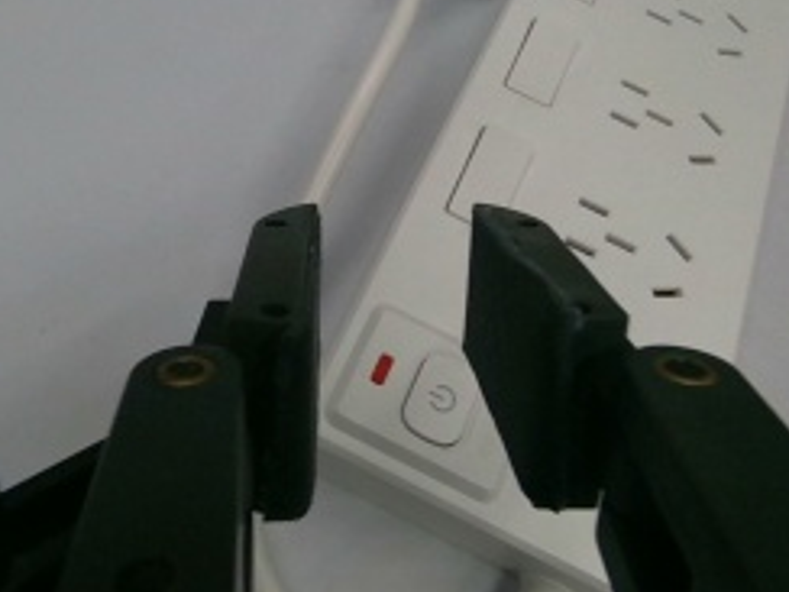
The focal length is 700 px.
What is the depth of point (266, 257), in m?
0.093
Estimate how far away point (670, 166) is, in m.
0.182
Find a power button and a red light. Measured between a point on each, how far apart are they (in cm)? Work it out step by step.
Power button: pixel (438, 405), depth ≈ 14.5 cm
Red light: pixel (386, 360), depth ≈ 14.8 cm
Gap in the image plane ≈ 1.4 cm
Depth gap = 14.8 - 14.5 = 0.3 cm
Distance = √(gap in the image plane² + depth gap²) = √(1.4² + 0.3²) = 1.4 cm
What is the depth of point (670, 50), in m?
0.199
